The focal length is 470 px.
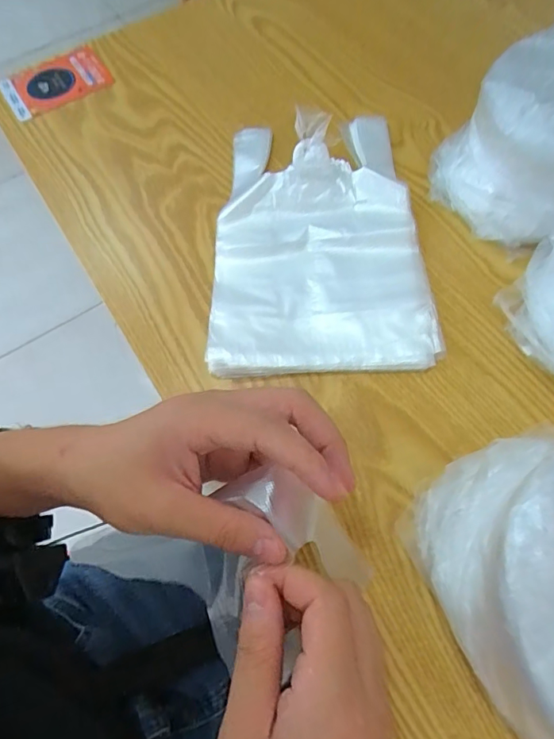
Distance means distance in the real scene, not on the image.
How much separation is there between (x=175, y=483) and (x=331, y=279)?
0.680 ft

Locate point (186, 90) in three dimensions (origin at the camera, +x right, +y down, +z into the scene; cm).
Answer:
(-9.2, -28.5, 47.9)

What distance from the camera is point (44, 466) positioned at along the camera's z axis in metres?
0.25

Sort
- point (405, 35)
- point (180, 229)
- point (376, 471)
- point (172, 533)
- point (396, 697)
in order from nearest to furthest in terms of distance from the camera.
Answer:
point (172, 533)
point (396, 697)
point (376, 471)
point (180, 229)
point (405, 35)

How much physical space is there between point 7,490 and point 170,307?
0.564 feet

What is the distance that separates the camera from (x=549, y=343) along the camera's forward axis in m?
0.31

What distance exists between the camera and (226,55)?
49.5 cm

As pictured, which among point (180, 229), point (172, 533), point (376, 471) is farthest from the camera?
point (180, 229)

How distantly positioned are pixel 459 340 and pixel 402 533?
0.470 ft

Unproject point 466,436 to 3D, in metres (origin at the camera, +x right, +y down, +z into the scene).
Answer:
(0.125, 0.045, 0.310)

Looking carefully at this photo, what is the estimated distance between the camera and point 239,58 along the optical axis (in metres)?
0.49

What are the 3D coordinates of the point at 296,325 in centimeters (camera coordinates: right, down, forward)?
(1.5, -3.3, 34.7)

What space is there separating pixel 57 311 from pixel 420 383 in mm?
1580

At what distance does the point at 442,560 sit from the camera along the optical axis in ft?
0.83

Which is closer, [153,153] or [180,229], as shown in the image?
[180,229]

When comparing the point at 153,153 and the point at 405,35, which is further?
the point at 405,35

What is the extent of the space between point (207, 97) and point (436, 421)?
15.68 inches

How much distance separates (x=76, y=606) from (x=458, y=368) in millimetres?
392

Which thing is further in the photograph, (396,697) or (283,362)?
(283,362)

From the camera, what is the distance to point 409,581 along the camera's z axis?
27.5cm

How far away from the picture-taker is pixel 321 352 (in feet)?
1.09

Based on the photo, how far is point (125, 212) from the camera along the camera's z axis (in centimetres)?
41.9

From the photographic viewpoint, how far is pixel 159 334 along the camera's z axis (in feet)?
1.18
